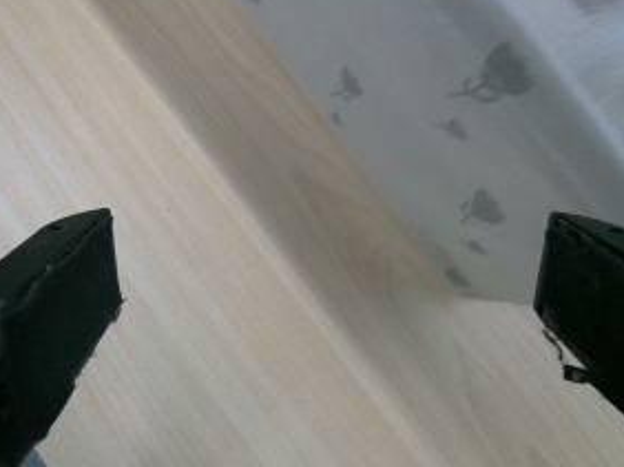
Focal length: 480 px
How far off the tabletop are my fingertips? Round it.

22 centimeters

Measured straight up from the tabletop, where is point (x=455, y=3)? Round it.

19 centimeters

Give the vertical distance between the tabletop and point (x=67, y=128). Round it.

0 centimeters

